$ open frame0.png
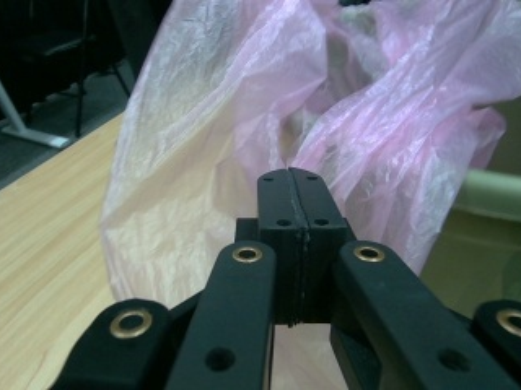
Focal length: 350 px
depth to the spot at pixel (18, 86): 2.03 m
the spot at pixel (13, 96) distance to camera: 2.02 m
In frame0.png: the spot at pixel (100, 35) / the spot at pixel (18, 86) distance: 0.59 m
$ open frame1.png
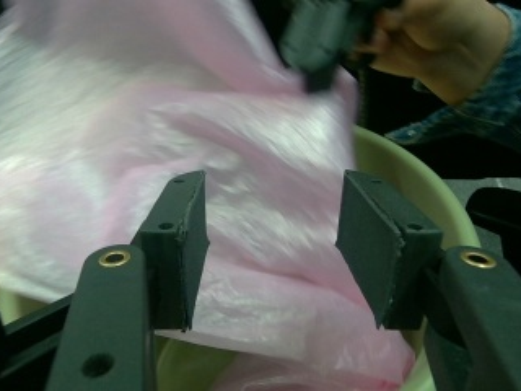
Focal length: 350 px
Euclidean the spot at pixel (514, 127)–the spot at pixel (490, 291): 0.30 m
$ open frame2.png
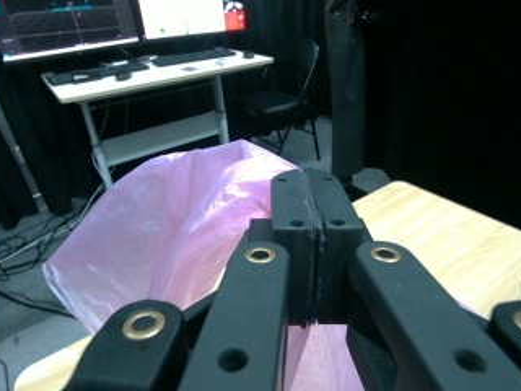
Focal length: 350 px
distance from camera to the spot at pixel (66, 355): 0.49 m
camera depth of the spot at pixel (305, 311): 0.09 m
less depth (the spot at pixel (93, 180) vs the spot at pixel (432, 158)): the spot at pixel (432, 158)
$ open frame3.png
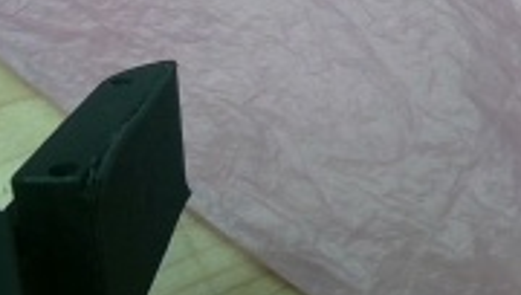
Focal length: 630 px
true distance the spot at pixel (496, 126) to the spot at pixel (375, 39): 0.03 m
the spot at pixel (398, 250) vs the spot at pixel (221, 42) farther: the spot at pixel (221, 42)
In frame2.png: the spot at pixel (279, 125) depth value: 2.70 m
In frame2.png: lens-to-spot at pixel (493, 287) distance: 0.53 m
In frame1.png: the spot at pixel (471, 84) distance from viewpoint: 0.27 m
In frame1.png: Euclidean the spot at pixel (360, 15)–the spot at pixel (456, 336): 0.14 m
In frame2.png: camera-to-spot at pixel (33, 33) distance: 1.64 m
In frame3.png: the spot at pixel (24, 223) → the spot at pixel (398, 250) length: 0.08 m
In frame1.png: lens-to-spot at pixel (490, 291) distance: 0.06 m
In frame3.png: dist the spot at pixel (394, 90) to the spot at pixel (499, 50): 0.03 m
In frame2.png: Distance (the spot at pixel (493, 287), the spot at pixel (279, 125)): 2.28 m
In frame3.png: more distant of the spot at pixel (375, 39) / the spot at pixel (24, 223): the spot at pixel (375, 39)
